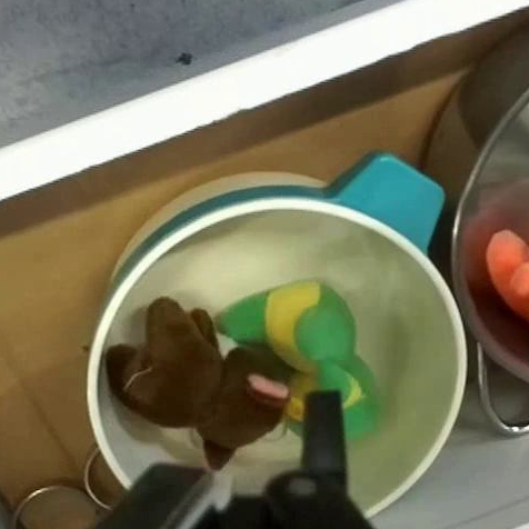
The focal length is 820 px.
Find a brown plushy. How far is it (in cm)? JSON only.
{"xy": [203, 391], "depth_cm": 28.3}
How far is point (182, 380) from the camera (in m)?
0.280
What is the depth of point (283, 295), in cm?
29.2
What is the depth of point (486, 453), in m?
0.302
